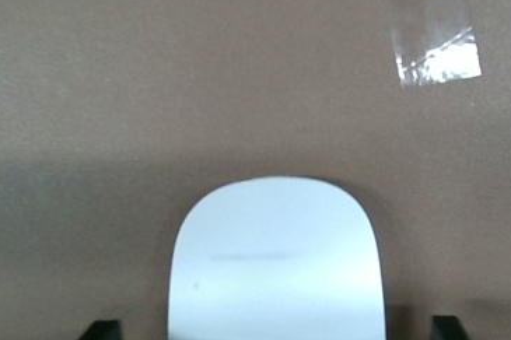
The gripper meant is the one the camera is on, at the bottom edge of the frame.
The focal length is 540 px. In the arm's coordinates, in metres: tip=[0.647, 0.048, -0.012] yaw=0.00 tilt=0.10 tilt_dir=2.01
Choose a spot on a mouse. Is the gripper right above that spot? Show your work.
Mouse: pixel (277, 322)
Going straight down, the gripper lands at: (278, 329)
Error right in the image ≈ 0.002 m
Error up in the image ≈ 0.009 m
Image right, in the arm's axes = (cos(yaw), sin(yaw)) = (cos(0.00), sin(0.00)) = (1.000, 0.000)
Image up, in the arm's axes = (-sin(yaw), cos(yaw)) = (0.000, 1.000)
Move = error right × image right + error up × image up = 0.002 × (1.000, 0.000) + 0.009 × (0.000, 1.000) = (0.002, 0.009) m
Goal = tip + move = (0.647, 0.048) + (0.002, 0.009) = (0.649, 0.057) m
Length of the move = √(0.002² + 0.009²) = 0.009 m
Lined up (within 0.02 m)? 0.009 < 0.02, so yes
